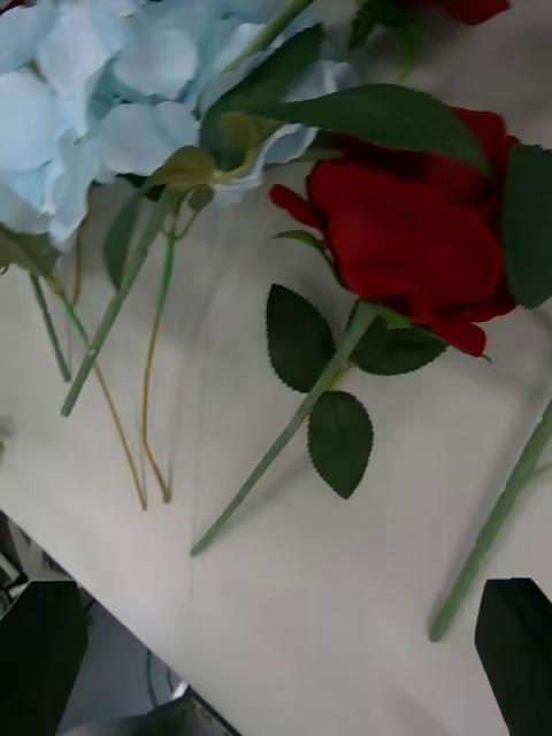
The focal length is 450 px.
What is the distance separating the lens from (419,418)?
20.7 centimetres

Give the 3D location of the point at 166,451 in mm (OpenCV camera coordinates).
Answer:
(-75, 59, 325)

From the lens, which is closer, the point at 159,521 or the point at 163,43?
the point at 163,43

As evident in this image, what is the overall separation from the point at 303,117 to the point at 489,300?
75 millimetres

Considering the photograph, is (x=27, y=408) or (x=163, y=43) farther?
(x=27, y=408)

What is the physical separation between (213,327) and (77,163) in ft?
0.446

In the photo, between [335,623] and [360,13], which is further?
[335,623]

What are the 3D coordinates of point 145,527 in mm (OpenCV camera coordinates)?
(-100, 127, 363)

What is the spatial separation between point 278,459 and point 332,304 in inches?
3.85

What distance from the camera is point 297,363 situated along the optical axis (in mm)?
216

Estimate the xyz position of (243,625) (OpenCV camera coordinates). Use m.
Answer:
(-0.019, 0.179, 0.315)

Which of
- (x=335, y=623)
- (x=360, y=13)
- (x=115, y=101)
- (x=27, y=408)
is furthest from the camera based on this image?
(x=27, y=408)

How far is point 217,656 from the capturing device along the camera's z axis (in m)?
0.342

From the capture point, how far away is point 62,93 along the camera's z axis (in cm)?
14.7

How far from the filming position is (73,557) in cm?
45.7

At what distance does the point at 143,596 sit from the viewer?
389 millimetres

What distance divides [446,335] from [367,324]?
0.040 m

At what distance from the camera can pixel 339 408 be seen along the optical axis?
224mm

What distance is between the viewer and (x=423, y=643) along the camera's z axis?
0.755 ft

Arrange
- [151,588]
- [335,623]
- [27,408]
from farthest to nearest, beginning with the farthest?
[27,408] → [151,588] → [335,623]

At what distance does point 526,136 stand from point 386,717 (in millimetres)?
299

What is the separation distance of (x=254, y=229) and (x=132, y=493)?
0.782 feet

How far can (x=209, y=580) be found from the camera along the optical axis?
32.7 centimetres
